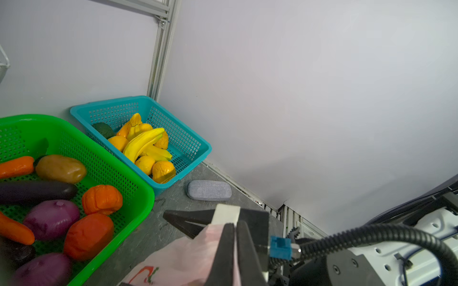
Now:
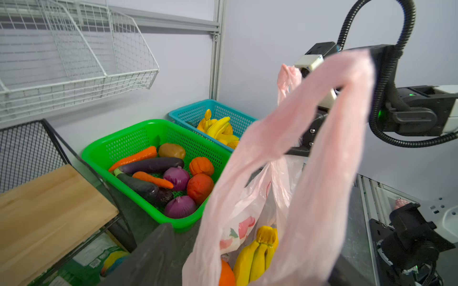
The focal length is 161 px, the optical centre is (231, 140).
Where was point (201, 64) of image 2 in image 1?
[138, 51]
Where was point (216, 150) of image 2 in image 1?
[129, 177]
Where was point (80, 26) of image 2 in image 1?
out of view
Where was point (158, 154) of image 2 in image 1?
[35, 171]
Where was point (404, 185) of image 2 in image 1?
[318, 221]
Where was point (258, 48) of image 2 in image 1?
[212, 55]
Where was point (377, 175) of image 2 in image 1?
[300, 209]
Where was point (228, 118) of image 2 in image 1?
[163, 129]
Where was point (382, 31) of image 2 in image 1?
[328, 84]
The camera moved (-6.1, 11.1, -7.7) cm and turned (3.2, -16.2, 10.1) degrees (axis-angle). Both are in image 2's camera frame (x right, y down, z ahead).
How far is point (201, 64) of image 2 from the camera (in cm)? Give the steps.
Same point in image 1: (138, 51)
Lens distortion: small, but non-square pixels can throw off triangulation
Depth by eye ≈ 71.6 cm
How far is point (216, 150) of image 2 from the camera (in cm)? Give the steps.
Same point in image 1: (129, 177)
Lens distortion: small
With the camera's turn undone = (129, 177) rotated by (-3.2, 16.2, -10.1) degrees = (191, 194)
Shift in y = 194 − 150 = 44 px
Pixels from centre = 194 − 140 = 54 px
Depth = (focal length × move down − pixels from centre × move ahead) / shift = (161 × 11.1 − 54 × (-7.7)) / 44 = (1787.1 − (-415.8)) / 44 = 2202.9 / 44 = 50.1 cm
